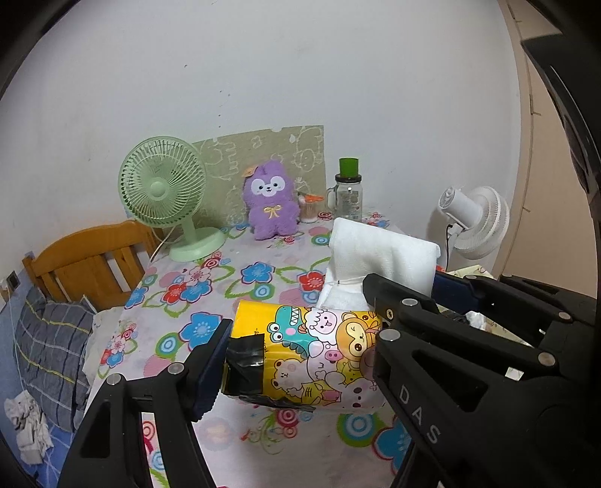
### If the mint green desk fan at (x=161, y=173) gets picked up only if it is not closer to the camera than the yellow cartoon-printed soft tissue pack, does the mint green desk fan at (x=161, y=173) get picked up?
yes

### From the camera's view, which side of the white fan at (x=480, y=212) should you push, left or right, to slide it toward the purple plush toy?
right

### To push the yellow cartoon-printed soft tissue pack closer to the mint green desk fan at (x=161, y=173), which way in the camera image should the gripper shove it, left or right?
left

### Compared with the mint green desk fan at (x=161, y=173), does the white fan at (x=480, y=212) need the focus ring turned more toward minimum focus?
no

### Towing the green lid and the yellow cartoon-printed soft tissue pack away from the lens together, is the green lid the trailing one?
no

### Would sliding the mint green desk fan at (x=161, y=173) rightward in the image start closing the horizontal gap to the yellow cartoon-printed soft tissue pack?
yes

